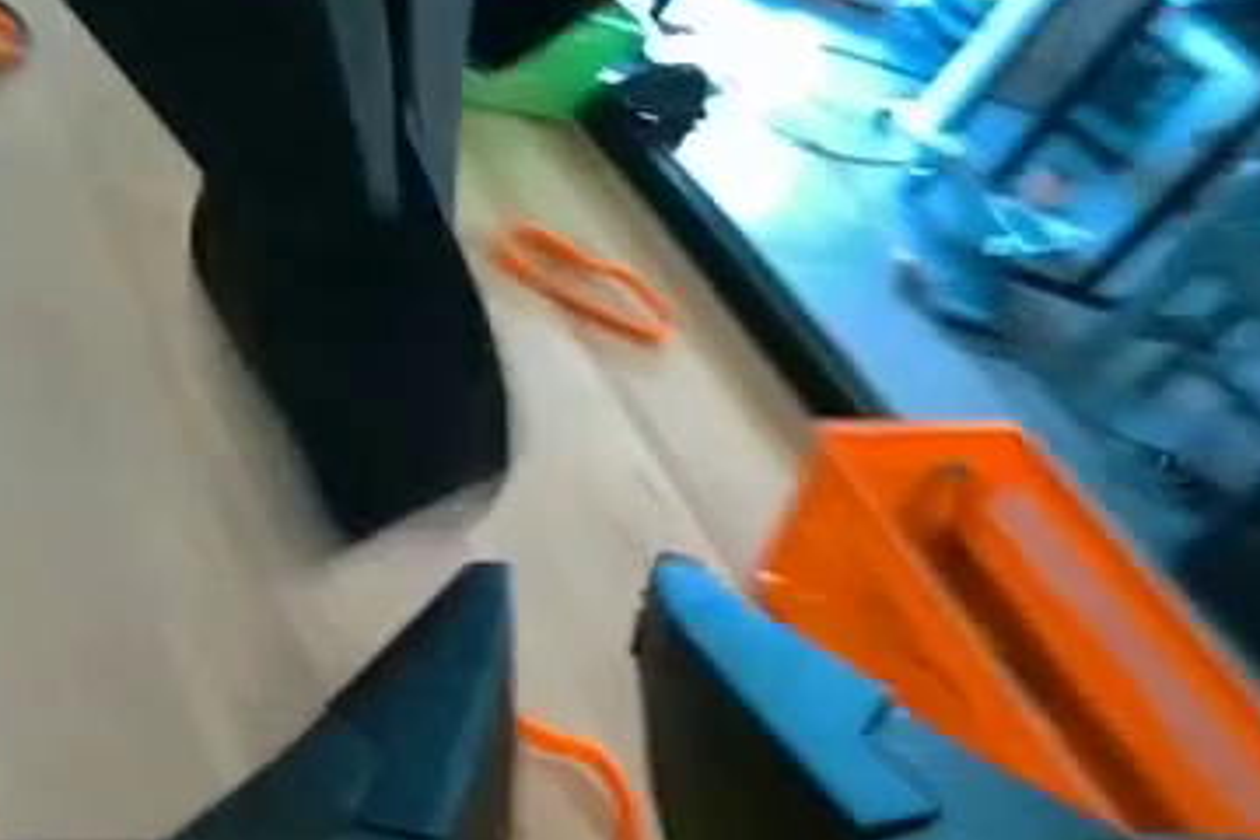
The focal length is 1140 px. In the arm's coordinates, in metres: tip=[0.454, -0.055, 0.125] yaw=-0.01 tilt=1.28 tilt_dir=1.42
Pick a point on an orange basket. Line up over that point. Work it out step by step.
Orange basket: pixel (1104, 663)
Going straight down, the gripper lands: below the picture
Gap right in the picture ≈ 0.252 m
Gap up in the picture ≈ 0.153 m
Picture right, in the arm's axes = (cos(yaw), sin(yaw)) = (cos(-0.01), sin(-0.01)) = (1.000, -0.010)
Picture up, in the arm's axes = (-sin(yaw), cos(yaw)) = (0.010, 1.000)
Move = gap right * picture right + gap up * picture up = 0.252 * (1.000, -0.010) + 0.153 * (0.010, 1.000) = (0.254, 0.150) m
Goal = tip + move = (0.454, -0.055) + (0.254, 0.150) = (0.708, 0.095) m
Distance to move = sqrt(0.254^2 + 0.150^2) = 0.295 m
Lined up before moving (within 0.02 m)? 0.295 >= 0.02, so no
